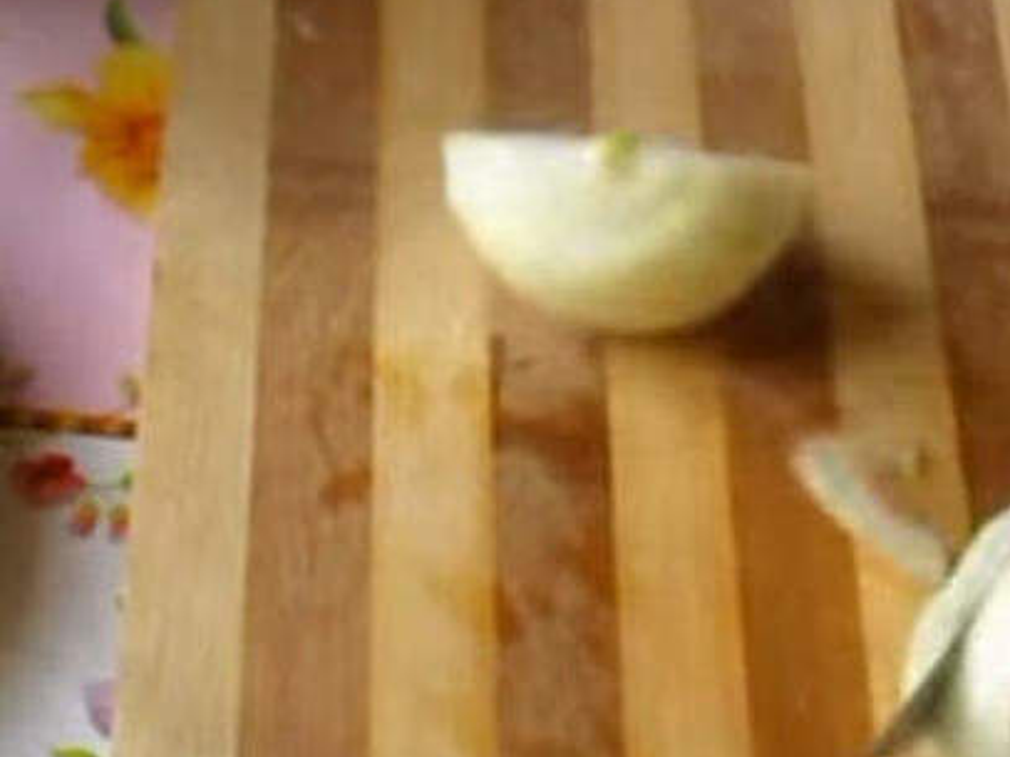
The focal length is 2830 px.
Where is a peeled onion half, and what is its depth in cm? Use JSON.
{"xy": [621, 224], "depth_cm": 54.5}
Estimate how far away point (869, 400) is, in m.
0.556
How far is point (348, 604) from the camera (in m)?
0.524
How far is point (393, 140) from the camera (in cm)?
57.6
